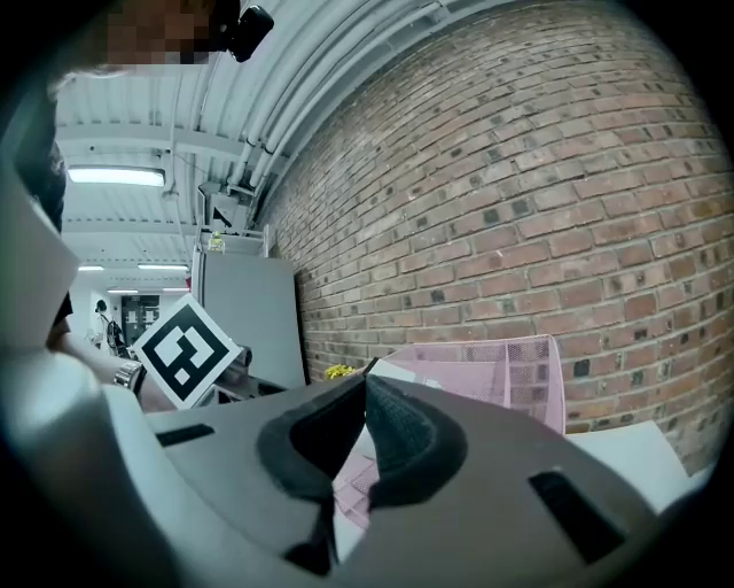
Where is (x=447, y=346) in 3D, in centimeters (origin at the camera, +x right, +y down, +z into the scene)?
(22.1, 15.1, 44.3)

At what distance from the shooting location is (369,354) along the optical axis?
665 millimetres

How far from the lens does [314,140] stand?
101.2 centimetres

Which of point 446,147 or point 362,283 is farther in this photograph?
point 362,283

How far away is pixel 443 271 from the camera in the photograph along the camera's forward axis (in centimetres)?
47.2

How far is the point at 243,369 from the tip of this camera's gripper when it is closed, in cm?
11.8

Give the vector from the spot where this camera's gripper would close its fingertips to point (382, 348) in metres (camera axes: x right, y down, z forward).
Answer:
(0.062, 0.158, 0.518)

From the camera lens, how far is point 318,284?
913mm

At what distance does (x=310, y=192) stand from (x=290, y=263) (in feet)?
1.581

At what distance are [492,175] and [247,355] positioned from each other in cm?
63.3

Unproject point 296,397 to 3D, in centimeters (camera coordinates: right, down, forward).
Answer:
(-3.2, 4.8, 6.9)

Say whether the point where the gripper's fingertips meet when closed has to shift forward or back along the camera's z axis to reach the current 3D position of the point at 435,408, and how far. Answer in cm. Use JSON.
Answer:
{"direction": "back", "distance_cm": 4.4}

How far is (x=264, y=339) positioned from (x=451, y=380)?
84.9 cm

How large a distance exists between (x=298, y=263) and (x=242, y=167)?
3.631ft

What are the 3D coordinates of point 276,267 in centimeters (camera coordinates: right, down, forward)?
(-51.3, -13.9, 91.0)

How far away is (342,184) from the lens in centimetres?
77.8

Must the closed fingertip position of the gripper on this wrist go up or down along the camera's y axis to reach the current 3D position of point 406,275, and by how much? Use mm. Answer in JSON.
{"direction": "up", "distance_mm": 107}

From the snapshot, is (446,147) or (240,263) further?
(240,263)

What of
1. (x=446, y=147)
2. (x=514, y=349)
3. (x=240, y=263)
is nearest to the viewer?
(x=514, y=349)

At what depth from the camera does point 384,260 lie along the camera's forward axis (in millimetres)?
613

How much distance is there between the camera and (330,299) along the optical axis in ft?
2.742

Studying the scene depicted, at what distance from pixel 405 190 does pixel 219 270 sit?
2.909 feet

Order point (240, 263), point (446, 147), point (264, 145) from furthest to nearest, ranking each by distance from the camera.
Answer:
1. point (264, 145)
2. point (240, 263)
3. point (446, 147)

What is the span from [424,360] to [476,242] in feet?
1.142

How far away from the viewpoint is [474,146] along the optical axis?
0.374 m

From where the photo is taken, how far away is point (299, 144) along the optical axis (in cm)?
117.9

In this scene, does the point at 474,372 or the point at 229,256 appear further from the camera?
the point at 229,256
